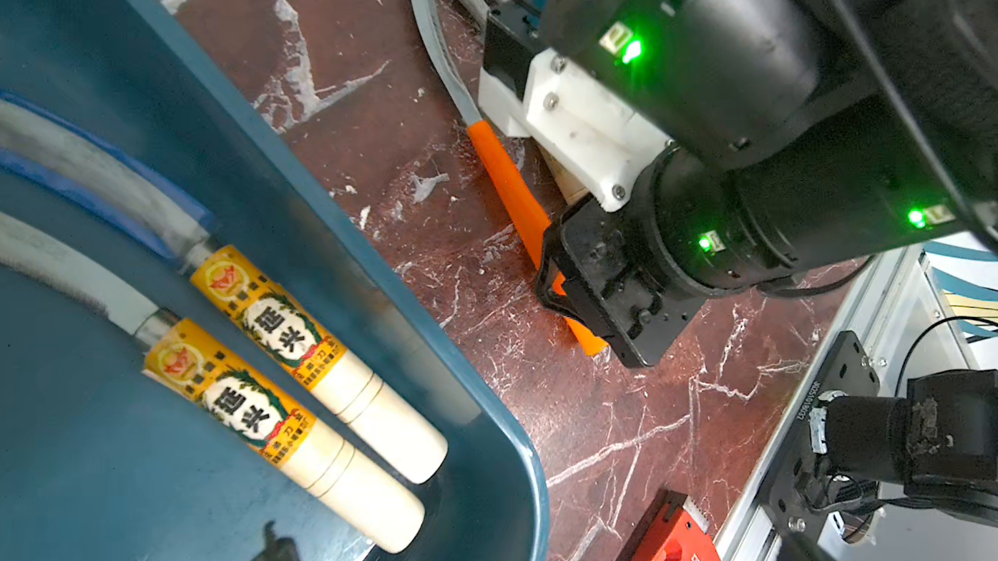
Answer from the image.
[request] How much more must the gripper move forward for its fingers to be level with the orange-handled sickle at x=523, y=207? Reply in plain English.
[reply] The approach depth from the fingertips to the orange-handled sickle at x=523, y=207 is about 200 mm.
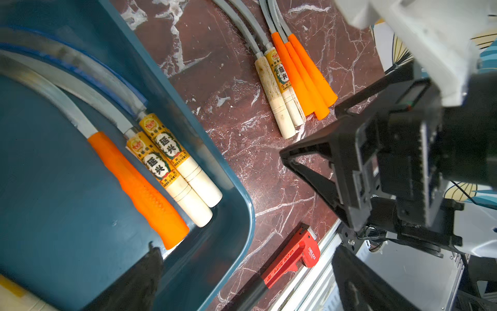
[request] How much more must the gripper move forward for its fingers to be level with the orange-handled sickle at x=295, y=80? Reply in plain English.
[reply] The approach depth from the fingertips to the orange-handled sickle at x=295, y=80 is about 263 mm.
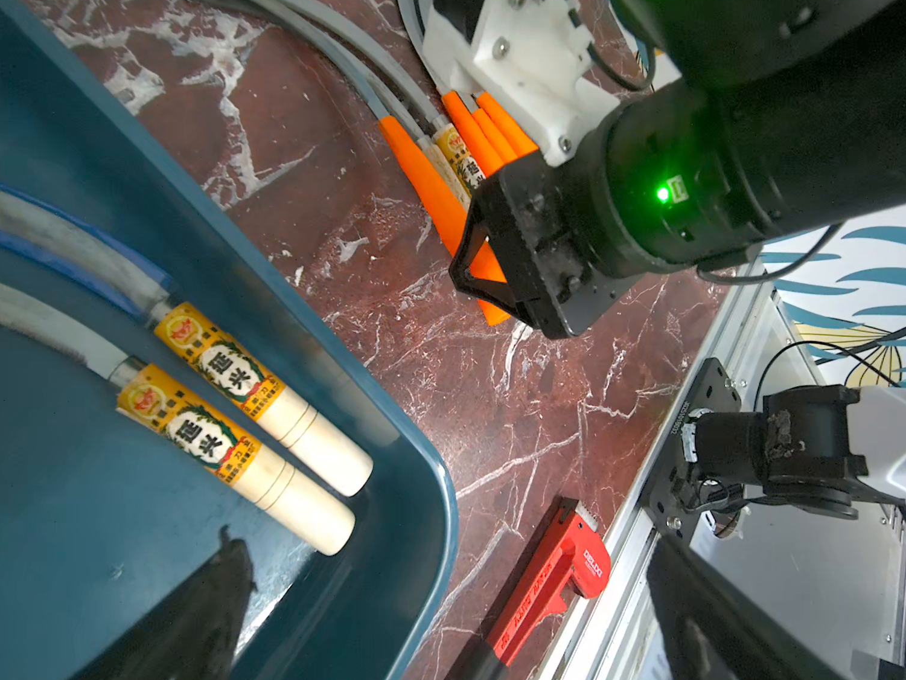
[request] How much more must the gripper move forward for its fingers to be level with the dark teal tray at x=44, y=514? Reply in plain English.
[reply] The approach depth from the fingertips to the dark teal tray at x=44, y=514 is about 58 mm.
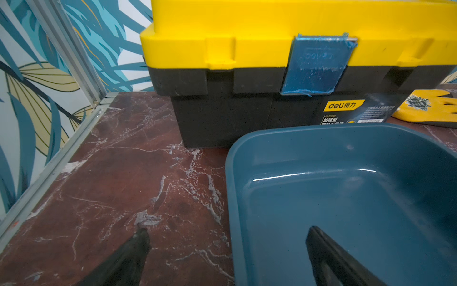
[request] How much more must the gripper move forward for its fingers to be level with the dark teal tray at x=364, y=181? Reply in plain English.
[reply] The approach depth from the fingertips to the dark teal tray at x=364, y=181 is about 113 mm.
